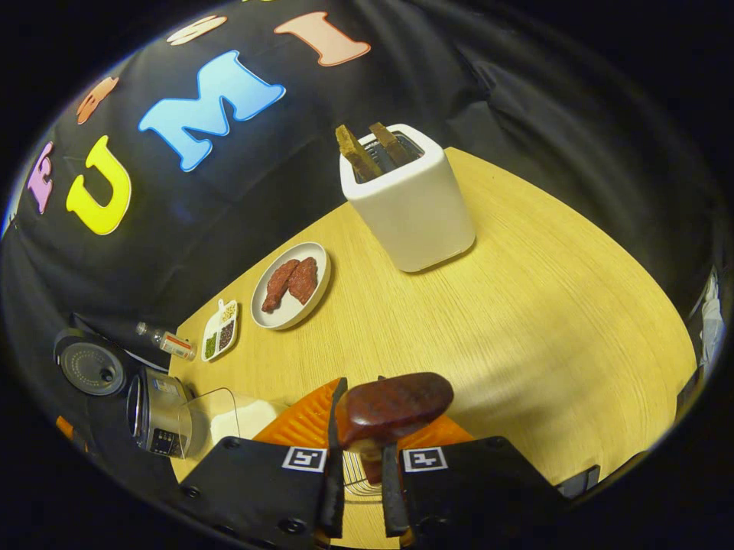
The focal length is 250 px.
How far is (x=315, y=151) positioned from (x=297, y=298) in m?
0.462

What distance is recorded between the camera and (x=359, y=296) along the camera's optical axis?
0.373 metres

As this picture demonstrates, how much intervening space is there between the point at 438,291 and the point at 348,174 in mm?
200

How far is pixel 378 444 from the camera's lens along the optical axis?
75 millimetres

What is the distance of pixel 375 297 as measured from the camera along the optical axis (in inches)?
13.99

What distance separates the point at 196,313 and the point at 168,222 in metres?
0.401

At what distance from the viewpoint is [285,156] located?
57.3 centimetres

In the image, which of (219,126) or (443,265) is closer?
(443,265)

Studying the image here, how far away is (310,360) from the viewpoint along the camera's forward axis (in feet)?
1.130

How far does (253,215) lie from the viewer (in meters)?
0.649

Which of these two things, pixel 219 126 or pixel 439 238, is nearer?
pixel 439 238

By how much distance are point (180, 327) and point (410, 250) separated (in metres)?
0.997

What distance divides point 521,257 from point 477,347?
0.459ft

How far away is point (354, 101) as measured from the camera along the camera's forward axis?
1.709 feet

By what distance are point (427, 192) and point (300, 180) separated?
1.653ft

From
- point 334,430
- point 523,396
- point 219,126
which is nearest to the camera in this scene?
point 334,430

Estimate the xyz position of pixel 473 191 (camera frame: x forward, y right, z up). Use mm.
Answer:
(384, 189, 169)

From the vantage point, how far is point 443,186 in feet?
0.785

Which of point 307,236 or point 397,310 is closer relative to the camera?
point 397,310

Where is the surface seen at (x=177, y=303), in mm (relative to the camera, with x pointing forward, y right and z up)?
(732, -732, -120)

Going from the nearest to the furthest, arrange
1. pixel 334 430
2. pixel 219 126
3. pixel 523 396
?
1. pixel 334 430
2. pixel 523 396
3. pixel 219 126

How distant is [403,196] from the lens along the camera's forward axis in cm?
24.5

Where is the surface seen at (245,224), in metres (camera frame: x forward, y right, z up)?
(0.656, -0.363, 0.175)
